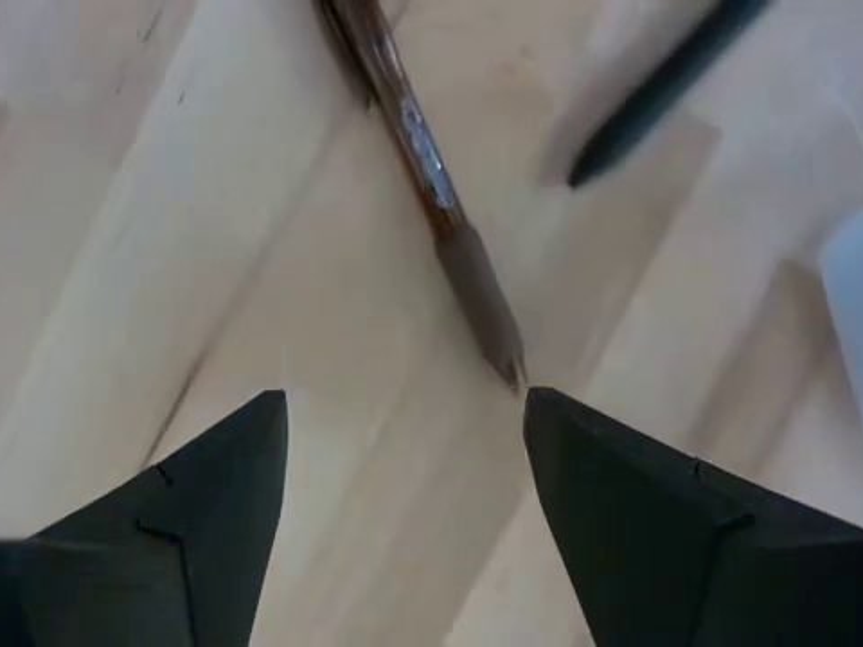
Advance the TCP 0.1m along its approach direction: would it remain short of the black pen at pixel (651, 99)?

No

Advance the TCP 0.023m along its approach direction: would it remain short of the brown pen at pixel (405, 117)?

Yes

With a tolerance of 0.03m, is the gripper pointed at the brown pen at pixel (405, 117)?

No

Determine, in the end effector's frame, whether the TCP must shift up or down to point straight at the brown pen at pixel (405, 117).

Up

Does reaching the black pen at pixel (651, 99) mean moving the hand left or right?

Right

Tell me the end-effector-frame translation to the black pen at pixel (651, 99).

Right 0.060m; up 0.057m; forward 0.058m

